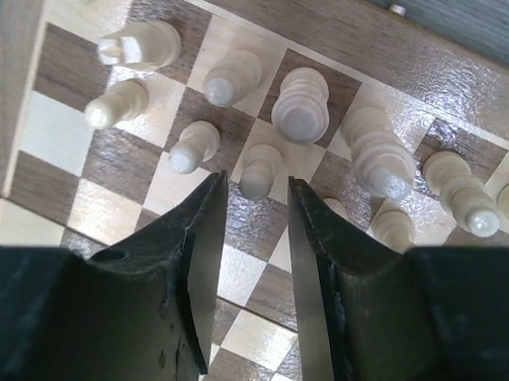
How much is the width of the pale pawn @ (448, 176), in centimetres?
1.4 cm.
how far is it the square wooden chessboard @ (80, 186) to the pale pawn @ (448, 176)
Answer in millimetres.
152 mm.
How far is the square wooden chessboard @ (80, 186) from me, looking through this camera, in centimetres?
17.7 cm.
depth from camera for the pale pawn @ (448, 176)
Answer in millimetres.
136 mm.
